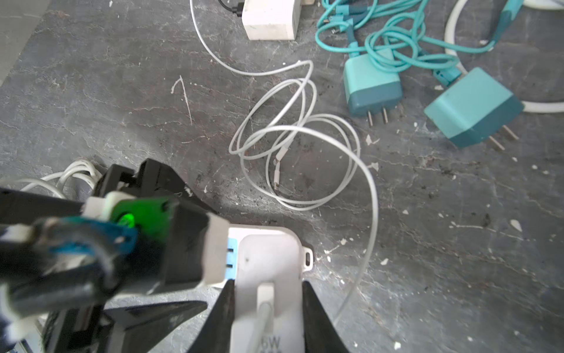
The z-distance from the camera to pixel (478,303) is 15.5 cm.
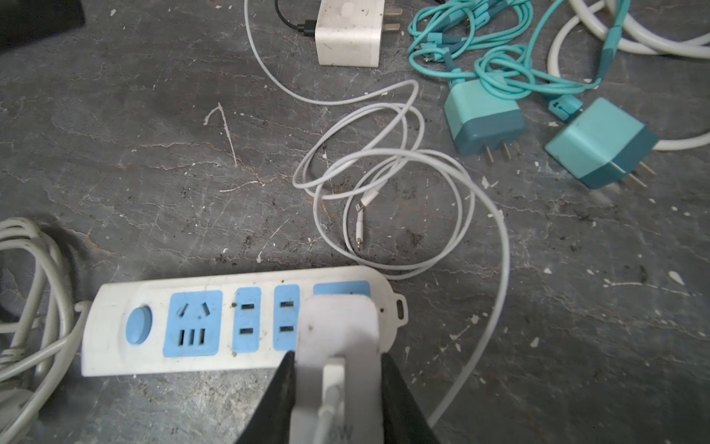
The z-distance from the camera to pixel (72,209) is 21.4 cm.
